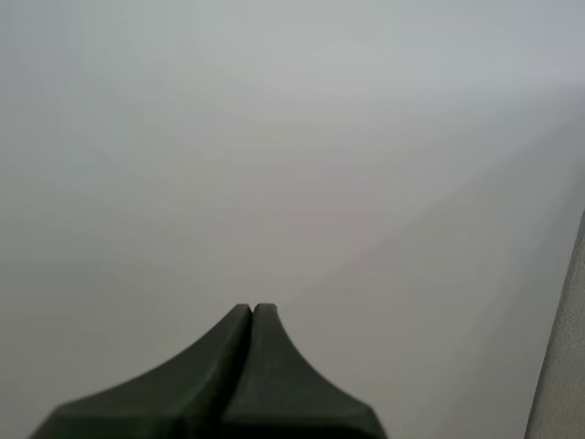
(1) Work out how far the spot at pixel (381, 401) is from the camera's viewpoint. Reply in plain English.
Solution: In this image, the depth of the spot at pixel (381, 401) is roughly 37.8 cm.
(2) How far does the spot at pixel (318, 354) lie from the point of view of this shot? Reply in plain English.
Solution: From where the picture was taken, the spot at pixel (318, 354) is about 35.1 cm away.
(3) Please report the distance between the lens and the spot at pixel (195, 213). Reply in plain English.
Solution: The picture puts the spot at pixel (195, 213) at a depth of 29.9 cm.
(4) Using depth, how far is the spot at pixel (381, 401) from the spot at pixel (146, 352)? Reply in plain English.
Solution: The distance separating the spot at pixel (381, 401) and the spot at pixel (146, 352) is roughly 24.6 cm.
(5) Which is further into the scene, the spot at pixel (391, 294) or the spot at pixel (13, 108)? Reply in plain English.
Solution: Given the spot at pixel (391, 294) and the spot at pixel (13, 108), the farther one from the lens is the spot at pixel (391, 294).
